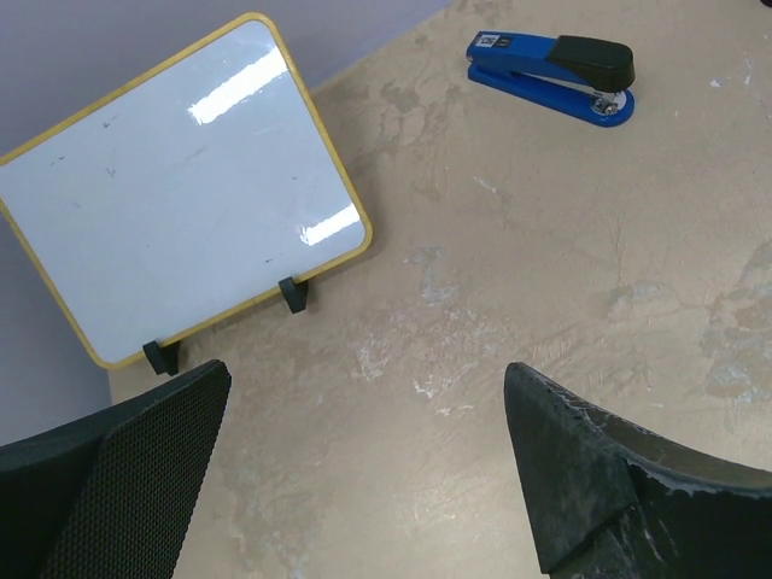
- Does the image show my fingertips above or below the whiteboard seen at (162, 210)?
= below
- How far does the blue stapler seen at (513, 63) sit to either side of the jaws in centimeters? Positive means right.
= +11.5
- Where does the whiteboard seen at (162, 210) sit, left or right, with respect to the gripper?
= left
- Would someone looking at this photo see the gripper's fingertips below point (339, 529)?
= no
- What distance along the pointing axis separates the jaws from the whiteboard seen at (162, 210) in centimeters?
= 25.0
